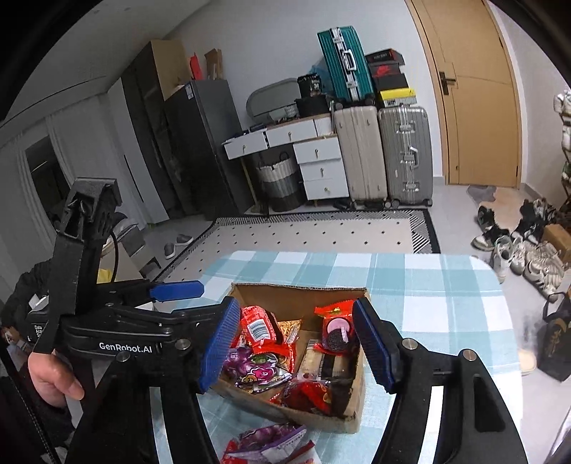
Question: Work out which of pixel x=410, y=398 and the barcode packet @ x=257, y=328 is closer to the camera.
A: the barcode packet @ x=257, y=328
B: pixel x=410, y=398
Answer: B: pixel x=410, y=398

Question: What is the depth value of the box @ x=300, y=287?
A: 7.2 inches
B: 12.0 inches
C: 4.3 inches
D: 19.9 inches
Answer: B: 12.0 inches

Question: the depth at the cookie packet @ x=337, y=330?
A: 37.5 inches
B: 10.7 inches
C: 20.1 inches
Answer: B: 10.7 inches

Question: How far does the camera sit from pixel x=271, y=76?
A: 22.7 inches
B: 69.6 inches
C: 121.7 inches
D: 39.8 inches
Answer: B: 69.6 inches

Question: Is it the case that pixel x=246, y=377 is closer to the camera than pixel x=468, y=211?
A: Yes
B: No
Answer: A: Yes

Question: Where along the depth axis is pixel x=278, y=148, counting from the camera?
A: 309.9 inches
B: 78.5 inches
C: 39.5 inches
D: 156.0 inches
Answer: B: 78.5 inches

